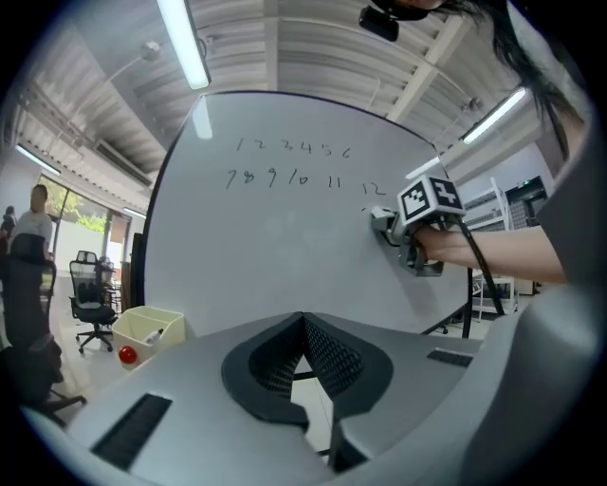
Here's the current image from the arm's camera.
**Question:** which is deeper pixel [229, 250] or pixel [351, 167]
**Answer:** Pixel [351, 167]

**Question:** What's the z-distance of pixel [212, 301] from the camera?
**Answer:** Approximately 242 mm

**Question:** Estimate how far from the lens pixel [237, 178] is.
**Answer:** Approximately 299 mm

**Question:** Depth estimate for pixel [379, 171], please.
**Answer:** Approximately 394 mm

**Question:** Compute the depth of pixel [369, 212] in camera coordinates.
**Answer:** Approximately 353 mm

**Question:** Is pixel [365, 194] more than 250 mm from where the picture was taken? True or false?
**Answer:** True

